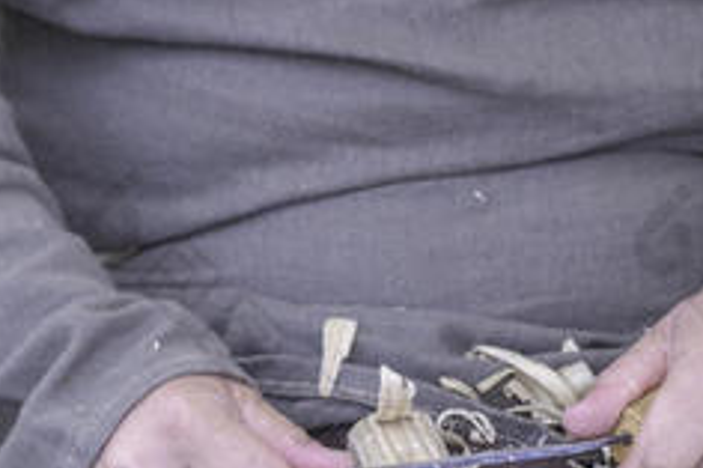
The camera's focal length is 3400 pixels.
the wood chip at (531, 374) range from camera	1.4 meters
